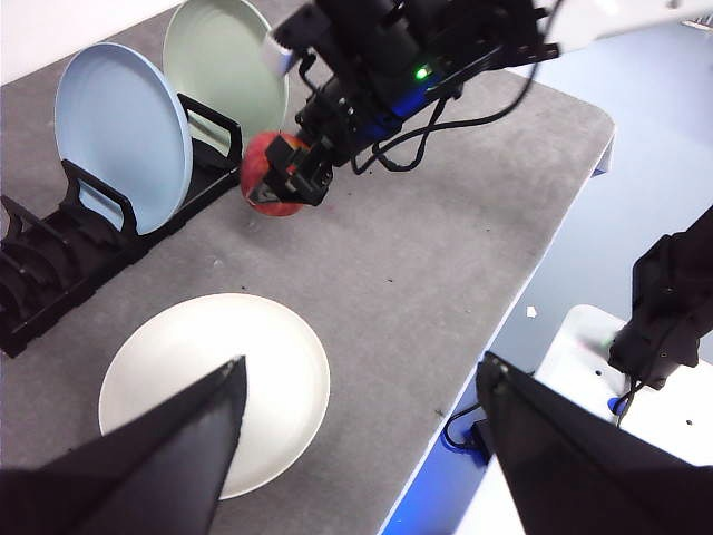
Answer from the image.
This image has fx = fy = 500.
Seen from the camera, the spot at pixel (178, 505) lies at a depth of 9.2cm.
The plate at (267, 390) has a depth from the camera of 48.2cm.
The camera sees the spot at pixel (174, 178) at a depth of 53.8cm.
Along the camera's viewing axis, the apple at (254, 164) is 48.1cm out.
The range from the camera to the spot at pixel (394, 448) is 46.5cm.
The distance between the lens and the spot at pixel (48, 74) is 77.7cm.
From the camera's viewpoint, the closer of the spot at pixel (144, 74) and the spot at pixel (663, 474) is the spot at pixel (663, 474).
